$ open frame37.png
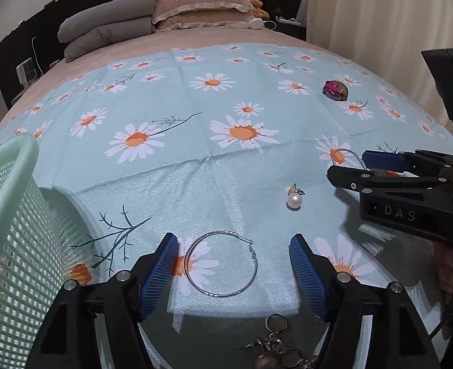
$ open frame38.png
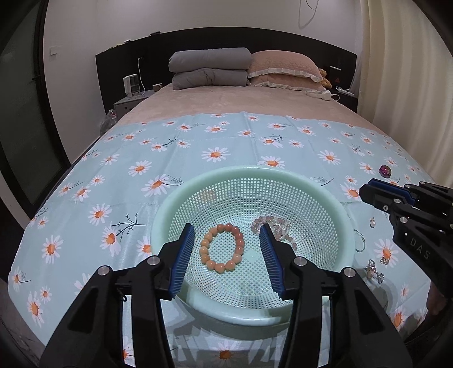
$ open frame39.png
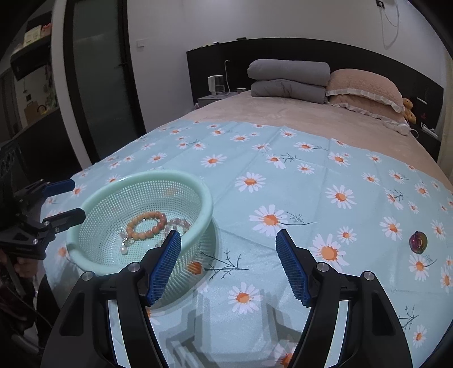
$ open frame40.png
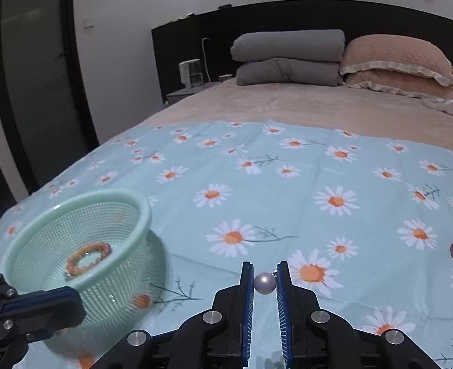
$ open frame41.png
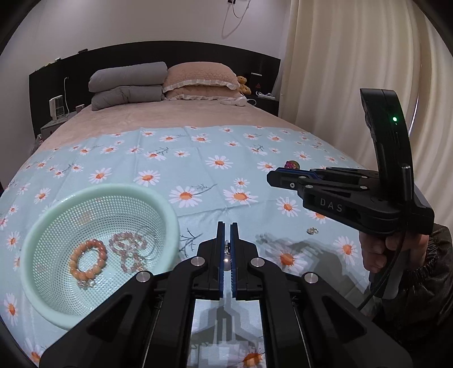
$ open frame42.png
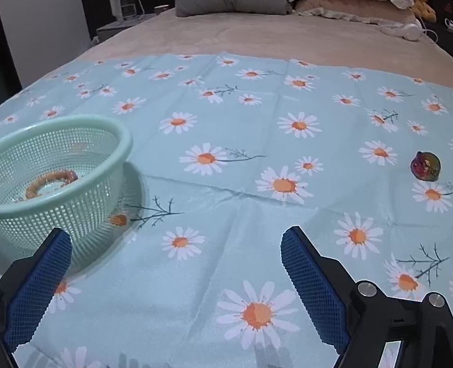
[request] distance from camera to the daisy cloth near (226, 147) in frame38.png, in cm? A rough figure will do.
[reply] 42 centimetres
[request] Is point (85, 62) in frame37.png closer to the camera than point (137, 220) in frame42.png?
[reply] no
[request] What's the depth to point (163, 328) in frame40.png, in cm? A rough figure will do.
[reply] 20 centimetres
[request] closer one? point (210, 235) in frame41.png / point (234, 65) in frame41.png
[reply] point (210, 235) in frame41.png
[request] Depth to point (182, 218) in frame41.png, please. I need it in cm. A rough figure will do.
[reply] 27 centimetres
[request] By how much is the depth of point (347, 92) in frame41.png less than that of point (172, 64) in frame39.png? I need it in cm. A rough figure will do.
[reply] 67 centimetres
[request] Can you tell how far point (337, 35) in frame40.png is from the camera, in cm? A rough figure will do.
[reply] 105 centimetres
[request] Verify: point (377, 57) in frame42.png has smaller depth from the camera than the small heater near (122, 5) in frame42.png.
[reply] yes
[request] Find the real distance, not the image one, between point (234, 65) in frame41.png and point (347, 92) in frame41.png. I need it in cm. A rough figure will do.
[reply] 119 centimetres
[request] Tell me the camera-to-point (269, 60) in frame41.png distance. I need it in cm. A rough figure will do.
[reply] 166 centimetres
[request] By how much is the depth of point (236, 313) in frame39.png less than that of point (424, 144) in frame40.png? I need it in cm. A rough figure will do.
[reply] 28 centimetres
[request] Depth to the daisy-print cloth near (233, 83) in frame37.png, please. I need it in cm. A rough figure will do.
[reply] 27 centimetres
